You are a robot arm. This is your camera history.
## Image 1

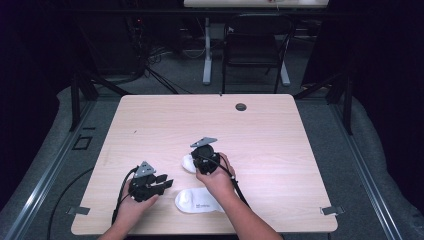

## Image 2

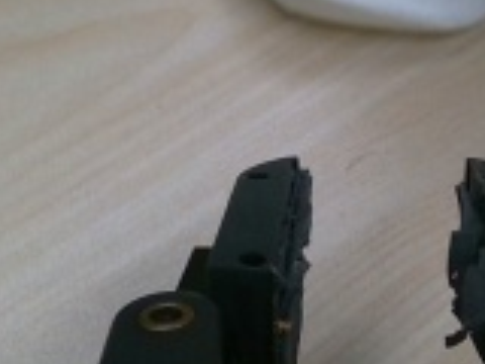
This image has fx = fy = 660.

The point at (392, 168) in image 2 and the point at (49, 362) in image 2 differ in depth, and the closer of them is the point at (49, 362) in image 2.
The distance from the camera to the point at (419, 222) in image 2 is 143 millimetres.
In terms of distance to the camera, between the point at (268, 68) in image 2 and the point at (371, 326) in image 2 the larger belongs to the point at (268, 68) in image 2.
